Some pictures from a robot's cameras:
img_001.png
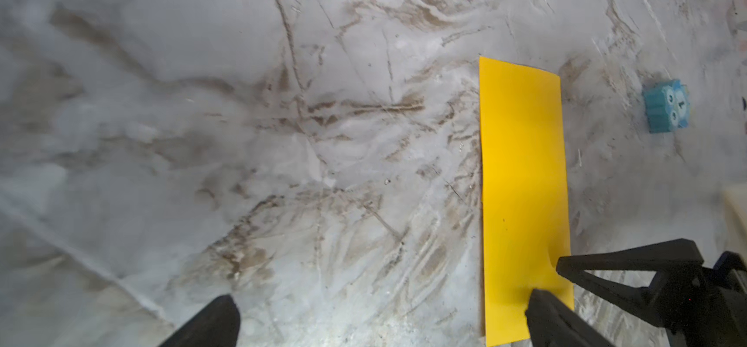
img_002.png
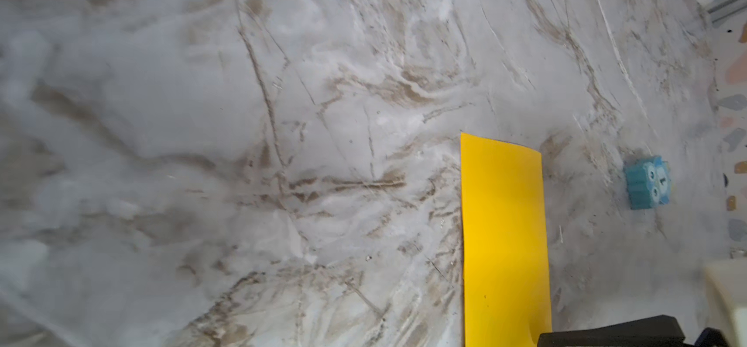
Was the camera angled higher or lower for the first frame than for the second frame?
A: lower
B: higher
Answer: A
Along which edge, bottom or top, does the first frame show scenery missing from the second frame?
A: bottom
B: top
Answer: A
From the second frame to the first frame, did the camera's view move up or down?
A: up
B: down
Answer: B
